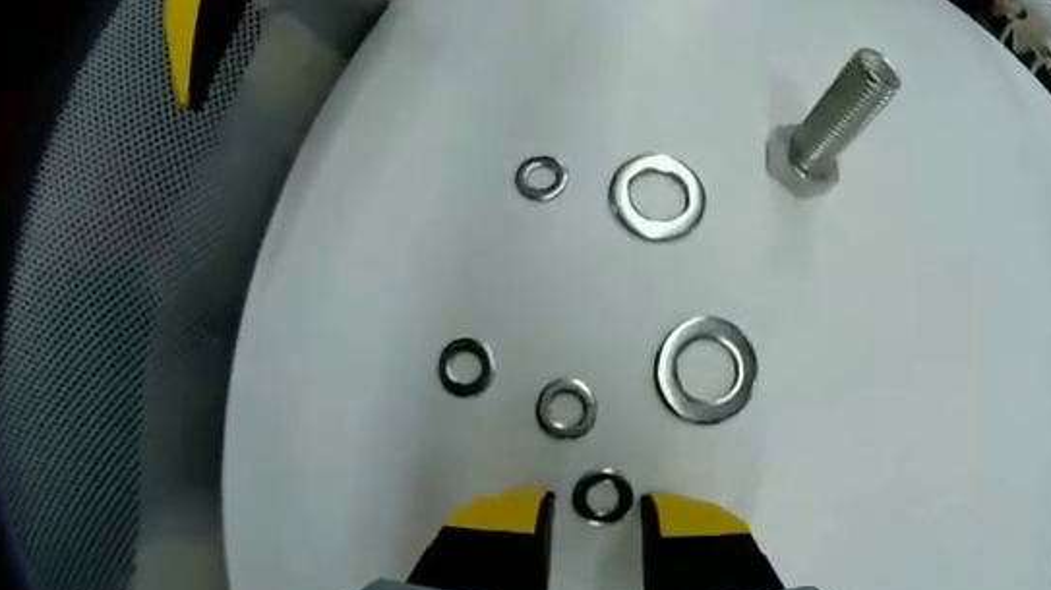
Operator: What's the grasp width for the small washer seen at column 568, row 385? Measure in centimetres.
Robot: 1.9cm
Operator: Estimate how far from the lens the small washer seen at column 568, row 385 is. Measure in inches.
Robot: 5.2in
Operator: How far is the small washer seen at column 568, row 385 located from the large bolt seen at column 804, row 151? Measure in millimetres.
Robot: 124mm
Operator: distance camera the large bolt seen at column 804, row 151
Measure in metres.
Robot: 0.132m
